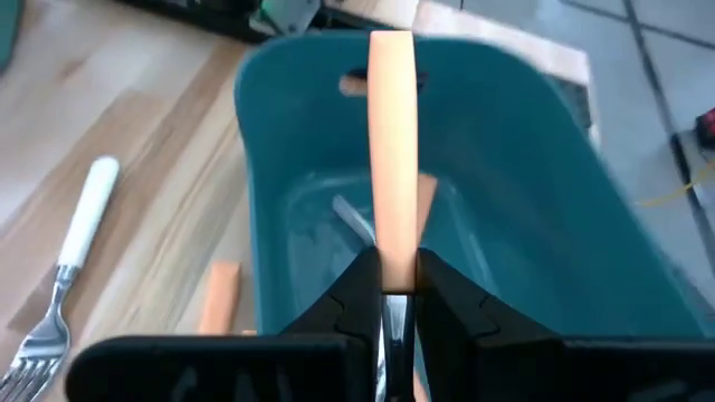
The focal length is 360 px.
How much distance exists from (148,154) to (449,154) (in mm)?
239

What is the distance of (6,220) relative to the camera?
0.760 feet

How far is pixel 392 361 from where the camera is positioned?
3.42 inches

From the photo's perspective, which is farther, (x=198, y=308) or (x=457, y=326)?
(x=198, y=308)

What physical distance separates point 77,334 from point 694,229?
195.6 cm

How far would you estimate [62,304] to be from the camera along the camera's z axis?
0.699 feet

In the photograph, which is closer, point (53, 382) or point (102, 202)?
point (53, 382)

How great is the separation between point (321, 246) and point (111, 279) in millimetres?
136

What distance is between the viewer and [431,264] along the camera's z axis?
0.302ft

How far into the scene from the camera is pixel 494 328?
0.06m

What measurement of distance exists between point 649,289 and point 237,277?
0.761 feet

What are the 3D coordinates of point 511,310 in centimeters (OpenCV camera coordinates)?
(2.8, 2.0, 6.8)

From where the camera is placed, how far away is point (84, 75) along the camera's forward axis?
0.987 ft

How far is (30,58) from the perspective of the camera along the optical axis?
0.30 meters

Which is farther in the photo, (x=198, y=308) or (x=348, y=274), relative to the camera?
(x=198, y=308)

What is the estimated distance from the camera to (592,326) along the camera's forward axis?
0.659ft

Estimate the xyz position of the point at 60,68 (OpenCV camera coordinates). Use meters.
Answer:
(-0.252, -0.112, 0.300)
